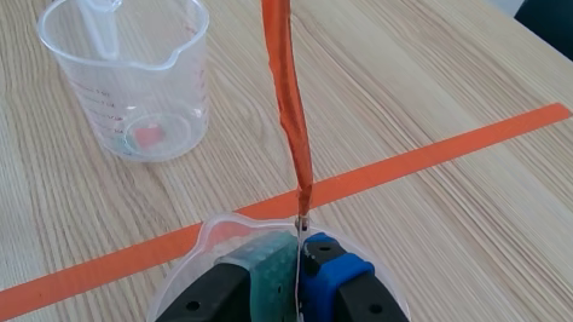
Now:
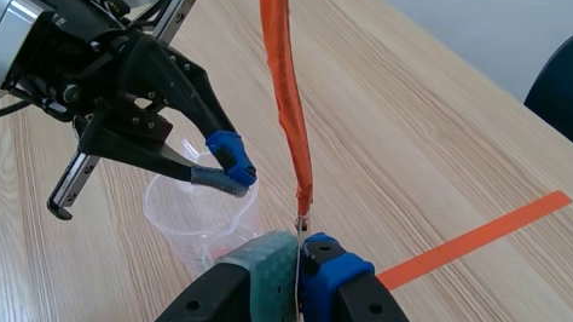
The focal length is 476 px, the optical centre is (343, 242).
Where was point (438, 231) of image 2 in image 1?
[424, 131]
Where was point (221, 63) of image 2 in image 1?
out of view
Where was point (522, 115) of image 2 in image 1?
[515, 29]
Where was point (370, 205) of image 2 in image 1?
[343, 97]
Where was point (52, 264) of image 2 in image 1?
out of view
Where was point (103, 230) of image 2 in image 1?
out of view
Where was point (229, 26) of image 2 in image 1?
out of view
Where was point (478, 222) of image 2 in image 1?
[470, 125]
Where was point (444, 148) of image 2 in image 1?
[429, 49]
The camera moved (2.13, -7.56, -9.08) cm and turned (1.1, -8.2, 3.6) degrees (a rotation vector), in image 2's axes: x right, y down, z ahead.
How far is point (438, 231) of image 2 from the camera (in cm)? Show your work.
In image 1: (424, 131)
Lens distortion: small
Without the rotation = (424, 131) rotated by (-1.1, 8.2, -3.6) degrees = (489, 130)
Parallax in y = 130 - 231 = -101 px
Pixels from centre = 130 - 242 = -112 px
Depth = (focal length * move down - pixels from centre * move ahead) / parallax = (476 * (-7.56) - (-112) * (-9.08)) / (-101) = (-3598.56 - 1016.96) / (-101) = -4615.52 / (-101) = 45.7 cm
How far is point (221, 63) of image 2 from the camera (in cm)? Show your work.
In image 1: out of view, so can't triangulate
Estimated depth: about 65.6 cm
